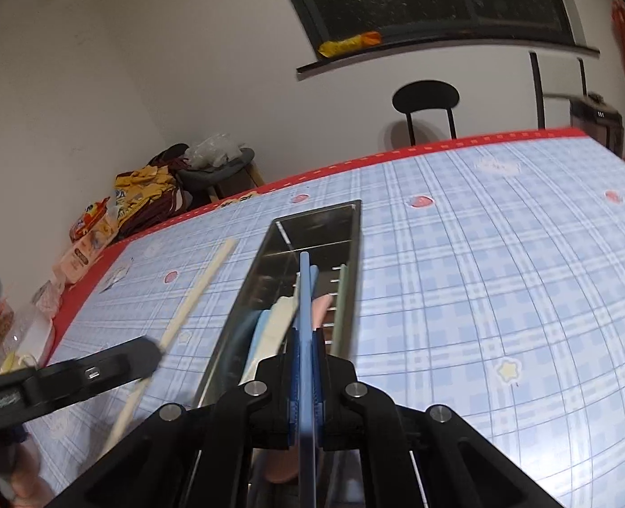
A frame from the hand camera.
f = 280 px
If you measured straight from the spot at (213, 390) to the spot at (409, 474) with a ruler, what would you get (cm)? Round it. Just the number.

15

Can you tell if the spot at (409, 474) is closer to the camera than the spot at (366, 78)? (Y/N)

Y.

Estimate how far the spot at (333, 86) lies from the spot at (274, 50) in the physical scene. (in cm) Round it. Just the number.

29

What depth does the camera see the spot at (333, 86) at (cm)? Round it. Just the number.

97

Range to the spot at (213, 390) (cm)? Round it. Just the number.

16

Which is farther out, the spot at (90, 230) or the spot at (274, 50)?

spot at (274, 50)

